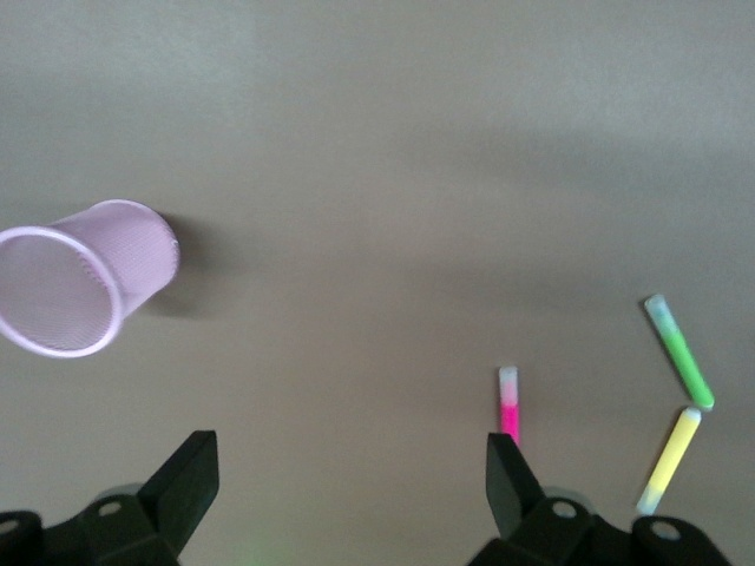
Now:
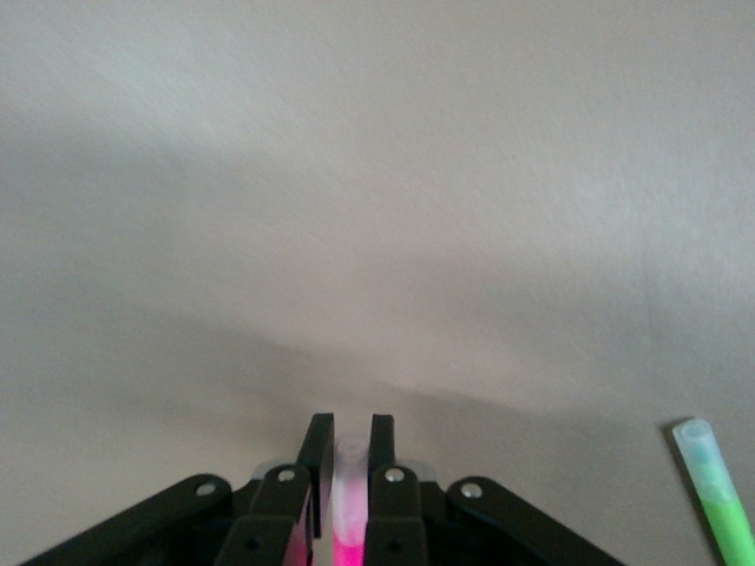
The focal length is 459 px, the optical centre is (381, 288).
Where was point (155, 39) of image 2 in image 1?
[340, 144]
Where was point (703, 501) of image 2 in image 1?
[665, 339]
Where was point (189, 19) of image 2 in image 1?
[359, 129]
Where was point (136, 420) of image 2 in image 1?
[350, 351]
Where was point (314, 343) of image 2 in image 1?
[447, 293]
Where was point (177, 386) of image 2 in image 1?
[372, 329]
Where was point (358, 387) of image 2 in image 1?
[473, 312]
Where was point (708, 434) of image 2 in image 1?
[665, 304]
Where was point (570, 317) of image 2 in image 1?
[586, 256]
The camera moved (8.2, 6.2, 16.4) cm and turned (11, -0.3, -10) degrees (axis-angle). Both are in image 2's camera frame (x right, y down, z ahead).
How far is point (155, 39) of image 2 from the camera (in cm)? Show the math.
Same point in image 1: (340, 144)
Lens distortion: small
Corrected for the turn = (340, 144) rotated by (-11, 0.3, 10) degrees = (361, 232)
Disparity in x = 361 - 155 = 206 px
Pixels from centre = 361 - 381 = -20 px
Depth = (focal length × move right - pixels from centre × move ahead) / disparity = (459 × 8.2 - (-20) × 16.4) / 206 = (3763.8 - (-328)) / 206 = 4091.8 / 206 = 19.9 cm
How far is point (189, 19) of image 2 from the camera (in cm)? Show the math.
Same point in image 1: (359, 129)
Lens distortion: small
Corrected for the turn = (359, 129) rotated by (-11, 0.3, 10) degrees = (382, 221)
Disparity in y = 221 - 19 = 202 px
Pixels from centre = 221 - 288 = -67 px
Depth = (focal length × move down - pixels from centre × move ahead) / disparity = (459 × 6.2 - (-67) × 16.4) / 202 = (2845.8 - (-1098.8)) / 202 = 3944.6 / 202 = 19.5 cm
